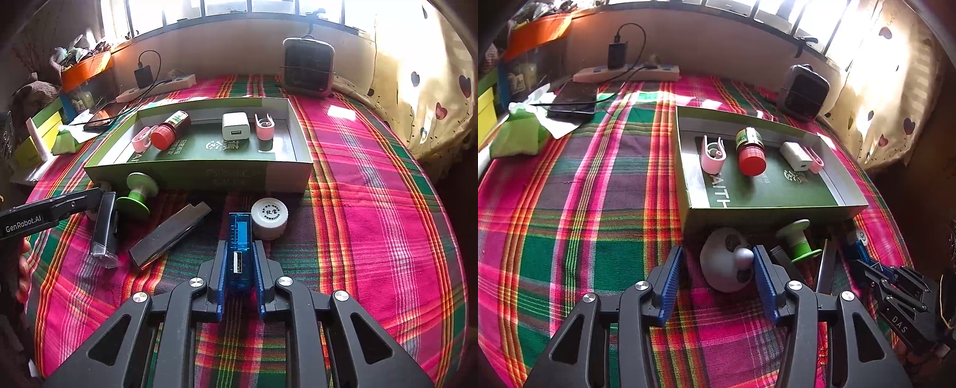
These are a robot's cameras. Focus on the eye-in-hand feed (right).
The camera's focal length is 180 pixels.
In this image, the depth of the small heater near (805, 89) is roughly 13in.
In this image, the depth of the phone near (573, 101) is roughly 7in.
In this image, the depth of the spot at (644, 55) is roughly 14in.
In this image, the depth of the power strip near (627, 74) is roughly 11in.
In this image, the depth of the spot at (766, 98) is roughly 16in.
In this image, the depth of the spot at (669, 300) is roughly 3in.
